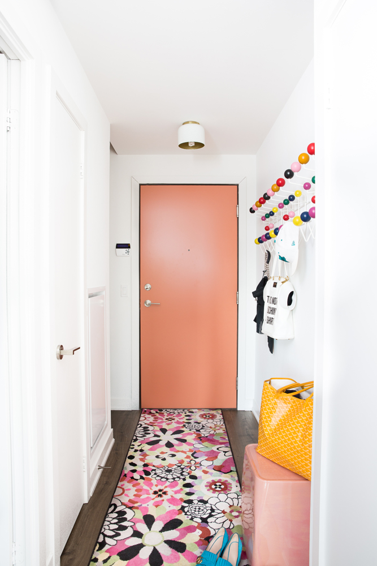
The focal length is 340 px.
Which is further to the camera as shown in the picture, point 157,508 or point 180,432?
point 180,432

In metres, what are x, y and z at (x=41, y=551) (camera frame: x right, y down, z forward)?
(-0.55, 1.00, 1.26)

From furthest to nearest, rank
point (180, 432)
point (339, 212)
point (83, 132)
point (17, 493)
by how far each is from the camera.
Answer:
point (180, 432) → point (83, 132) → point (17, 493) → point (339, 212)

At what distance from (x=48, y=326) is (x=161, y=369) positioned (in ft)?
6.20

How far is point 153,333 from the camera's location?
3.11 metres

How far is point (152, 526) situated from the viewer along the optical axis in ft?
5.49

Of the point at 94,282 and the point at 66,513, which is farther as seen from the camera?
the point at 94,282

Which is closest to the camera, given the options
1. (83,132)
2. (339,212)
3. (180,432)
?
(339,212)

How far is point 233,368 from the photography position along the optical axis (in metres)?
3.13

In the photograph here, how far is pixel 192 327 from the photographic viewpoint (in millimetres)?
3096

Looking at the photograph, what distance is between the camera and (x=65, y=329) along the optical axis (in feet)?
5.20

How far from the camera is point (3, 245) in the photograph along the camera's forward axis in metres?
1.18

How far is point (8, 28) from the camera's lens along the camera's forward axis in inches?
41.2

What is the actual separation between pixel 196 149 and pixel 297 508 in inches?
105

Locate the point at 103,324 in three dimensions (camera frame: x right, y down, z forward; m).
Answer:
(-0.58, 0.28, 2.30)

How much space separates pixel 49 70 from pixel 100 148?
870 millimetres

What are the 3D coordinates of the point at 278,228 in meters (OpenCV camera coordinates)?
(0.55, -0.33, 2.07)

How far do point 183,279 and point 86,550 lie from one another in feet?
6.71

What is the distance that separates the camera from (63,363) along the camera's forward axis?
60.6 inches

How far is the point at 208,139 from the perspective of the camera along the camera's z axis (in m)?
2.77

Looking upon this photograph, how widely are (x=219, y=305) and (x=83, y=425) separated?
165cm

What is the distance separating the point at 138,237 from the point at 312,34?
201cm

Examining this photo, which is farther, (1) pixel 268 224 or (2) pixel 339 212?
(1) pixel 268 224
